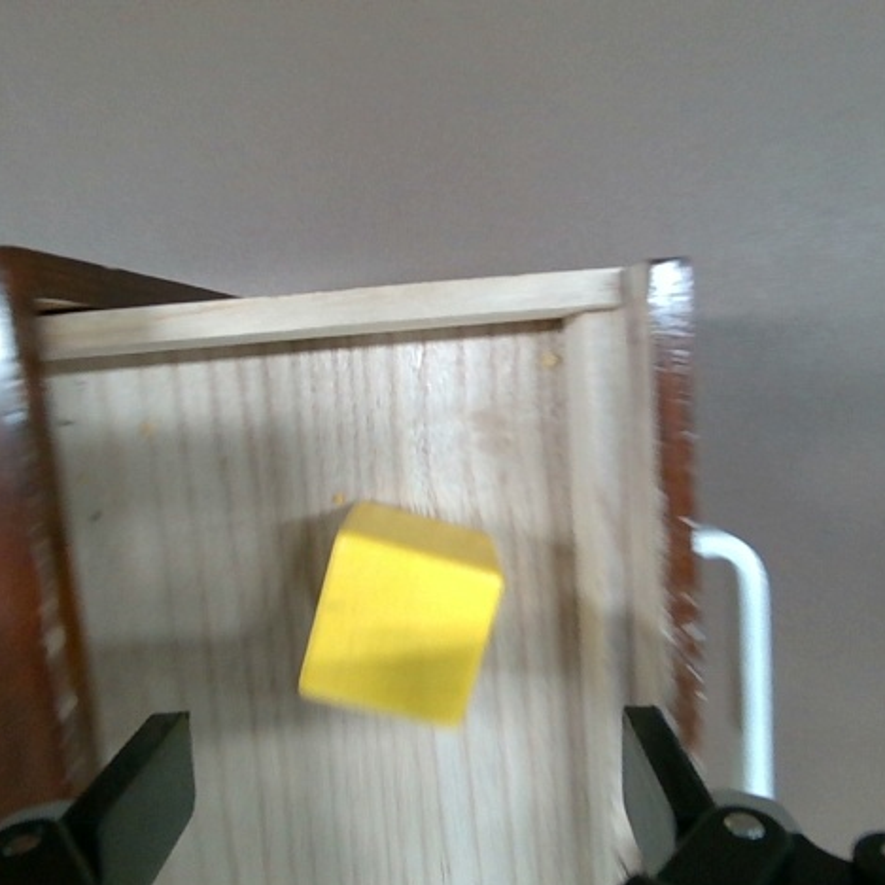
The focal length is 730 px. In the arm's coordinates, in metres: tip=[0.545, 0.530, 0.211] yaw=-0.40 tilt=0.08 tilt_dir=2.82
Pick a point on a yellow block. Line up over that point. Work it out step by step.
Yellow block: at (411, 590)
Where the gripper would land: (430, 643)
Gap right in the image: about -0.006 m
Gap up in the image: about 0.016 m
Image right, in the arm's axes = (cos(yaw), sin(yaw)) = (cos(-0.40), sin(-0.40)) = (0.921, -0.389)
Image up, in the arm's axes = (-sin(yaw), cos(yaw)) = (0.389, 0.921)
Move = gap right * image right + gap up * image up = -0.006 * (0.921, -0.389) + 0.016 * (0.389, 0.921) = (0.001, 0.017) m
New position = tip + move = (0.545, 0.530) + (0.001, 0.017) = (0.546, 0.547) m
Distance to move = sqrt(0.001^2 + 0.017^2) = 0.017 m
Lined up to begin with (within 0.02 m)? 0.017 < 0.02, so yes
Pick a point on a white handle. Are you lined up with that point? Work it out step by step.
White handle: at (757, 746)
Where the gripper would land: (430, 643)
Gap right in the image: about 0.102 m
Gap up in the image: about -0.044 m
Image right, in the arm's axes = (cos(yaw), sin(yaw)) = (cos(-0.40), sin(-0.40)) = (0.921, -0.389)
Image up, in the arm's axes = (-sin(yaw), cos(yaw)) = (0.389, 0.921)
Move = gap right * image right + gap up * image up = 0.102 * (0.921, -0.389) + (-0.044) * (0.389, 0.921) = (0.077, -0.080) m
New position = tip + move = (0.545, 0.530) + (0.077, -0.080) = (0.622, 0.450) m
Distance to move = sqrt(0.077^2 + (-0.080)^2) = 0.111 m
Lined up (within 0.02 m)? 0.111 >= 0.02, so no
